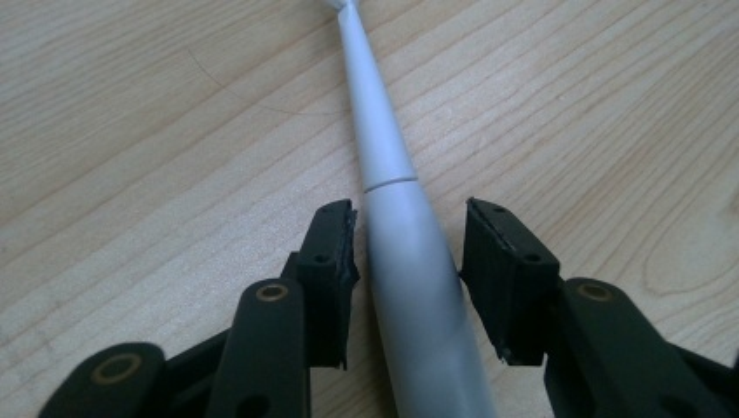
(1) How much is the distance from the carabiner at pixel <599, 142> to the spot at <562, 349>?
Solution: No carabiner in this image
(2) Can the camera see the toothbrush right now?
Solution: Yes
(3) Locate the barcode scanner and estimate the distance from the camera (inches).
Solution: Barcode scanner not found
